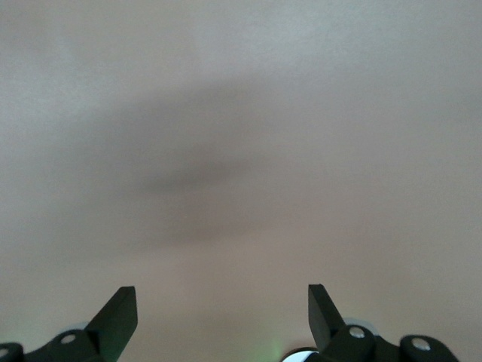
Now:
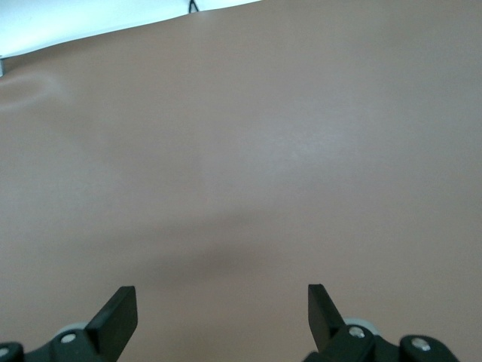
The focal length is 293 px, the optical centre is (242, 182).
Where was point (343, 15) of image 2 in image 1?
out of view
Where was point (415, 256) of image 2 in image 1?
[462, 192]
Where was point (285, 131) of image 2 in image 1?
[318, 33]
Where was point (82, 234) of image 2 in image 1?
[68, 176]
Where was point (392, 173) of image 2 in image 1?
[458, 91]
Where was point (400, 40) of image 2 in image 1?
out of view
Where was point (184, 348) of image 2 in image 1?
[201, 283]
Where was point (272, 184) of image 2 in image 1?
[297, 109]
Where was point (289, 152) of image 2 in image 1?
[323, 65]
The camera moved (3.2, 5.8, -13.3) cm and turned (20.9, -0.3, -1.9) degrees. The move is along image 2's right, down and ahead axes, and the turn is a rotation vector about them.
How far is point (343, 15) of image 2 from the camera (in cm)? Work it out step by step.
Match in image 1: out of view, so can't triangulate
Estimated depth ≈ 60.4 cm
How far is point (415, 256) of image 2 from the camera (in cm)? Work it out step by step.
Match in image 1: (462, 192)
Lens distortion: small
With the camera's turn undone = (462, 192) rotated by (-20.9, 0.3, 1.9) degrees = (482, 314)
Disparity in x = 482 - 415 = 67 px
Pixels from centre = 482 - 242 = 240 px
Depth = (focal length × move right - pixels from centre × move ahead) / disparity = (293 × 3.2 - 240 × (-13.3)) / 67 = (937.6 - (-3192)) / 67 = 4129.6 / 67 = 61.6 cm
